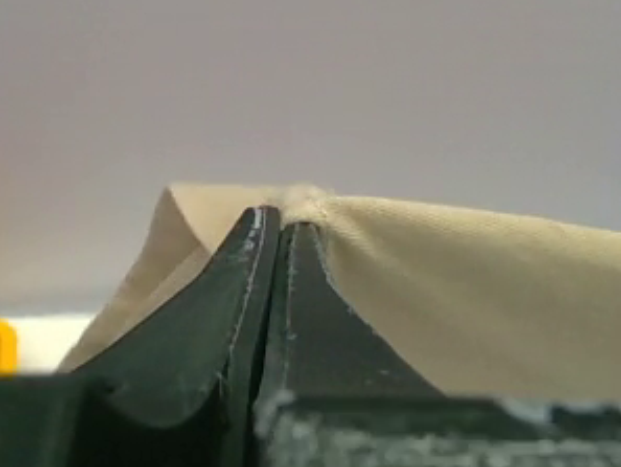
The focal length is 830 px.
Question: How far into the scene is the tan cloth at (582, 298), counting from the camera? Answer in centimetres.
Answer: 17.0 cm

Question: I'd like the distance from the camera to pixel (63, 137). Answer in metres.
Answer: 0.569 m

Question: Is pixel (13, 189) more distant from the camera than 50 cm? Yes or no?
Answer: yes

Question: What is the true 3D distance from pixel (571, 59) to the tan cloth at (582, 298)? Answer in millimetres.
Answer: 521 mm

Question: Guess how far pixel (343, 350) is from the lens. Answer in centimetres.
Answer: 8.7 cm

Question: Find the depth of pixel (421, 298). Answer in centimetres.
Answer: 16.2 cm

